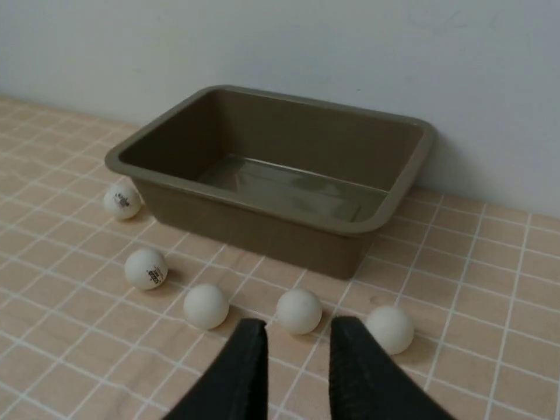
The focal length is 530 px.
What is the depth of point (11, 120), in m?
0.828
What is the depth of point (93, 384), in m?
0.433
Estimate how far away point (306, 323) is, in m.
0.449
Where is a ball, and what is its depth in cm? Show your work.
Pixel: (389, 325)
Endpoints: (375, 308), (407, 346)
Size in the image = sqrt((407 - 375)^2 + (346 - 308)^2) = 50 px
True size: about 4.0 cm
Distance = focal length * true size / size in the image = 530 * 4.0 / 50 = 42.4 cm
